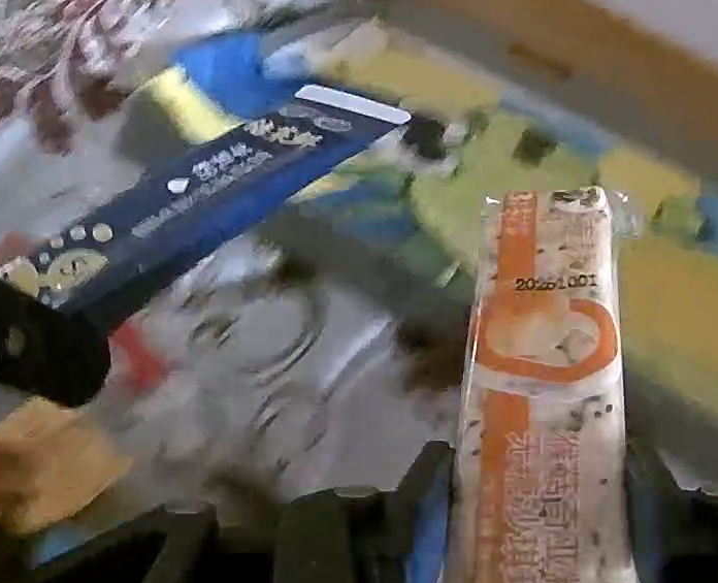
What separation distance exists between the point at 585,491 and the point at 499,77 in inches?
17.69

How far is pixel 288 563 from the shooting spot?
8.1 centimetres

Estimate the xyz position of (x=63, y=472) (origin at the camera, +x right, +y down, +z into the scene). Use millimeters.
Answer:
(-106, 62, 252)

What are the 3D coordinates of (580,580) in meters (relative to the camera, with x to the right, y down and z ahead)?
(0.035, 0.048, 0.118)

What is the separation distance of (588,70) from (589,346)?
429 millimetres

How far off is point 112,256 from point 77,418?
114 mm

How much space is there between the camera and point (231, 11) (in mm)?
469

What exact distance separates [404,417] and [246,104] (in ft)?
0.714

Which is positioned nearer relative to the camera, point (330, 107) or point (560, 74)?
point (330, 107)

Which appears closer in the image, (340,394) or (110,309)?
(110,309)

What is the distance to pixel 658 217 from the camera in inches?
18.32

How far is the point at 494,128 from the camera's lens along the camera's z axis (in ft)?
1.653

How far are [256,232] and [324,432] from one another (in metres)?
0.109

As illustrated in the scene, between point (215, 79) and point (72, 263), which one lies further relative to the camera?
point (215, 79)

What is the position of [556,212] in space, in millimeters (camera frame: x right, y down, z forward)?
(47, -19, 180)

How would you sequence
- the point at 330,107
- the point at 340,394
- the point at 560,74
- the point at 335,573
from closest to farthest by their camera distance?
the point at 335,573 → the point at 330,107 → the point at 340,394 → the point at 560,74

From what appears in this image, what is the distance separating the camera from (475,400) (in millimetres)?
148

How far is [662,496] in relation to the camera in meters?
0.102

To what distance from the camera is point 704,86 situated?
49.0cm

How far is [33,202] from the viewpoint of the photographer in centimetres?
38.3

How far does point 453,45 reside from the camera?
0.545m

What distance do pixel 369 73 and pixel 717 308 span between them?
0.278m

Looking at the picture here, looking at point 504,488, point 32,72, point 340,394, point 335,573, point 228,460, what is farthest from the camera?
point 32,72
